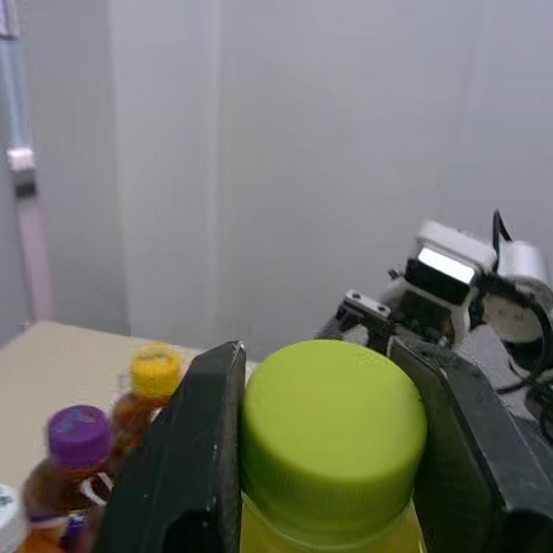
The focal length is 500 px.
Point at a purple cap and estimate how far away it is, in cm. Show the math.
Location: (76, 428)
Endpoints: (78, 406), (78, 468)
Size in pixels = 468 - 406 = 62 px
Physical size ≈ 3.1 cm
Depth = focal length * physical size / size in pixels = 500 * 3.1 / 62 = 25.0 cm
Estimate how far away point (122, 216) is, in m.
0.923
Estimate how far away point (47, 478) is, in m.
0.252
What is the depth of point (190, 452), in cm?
6.2
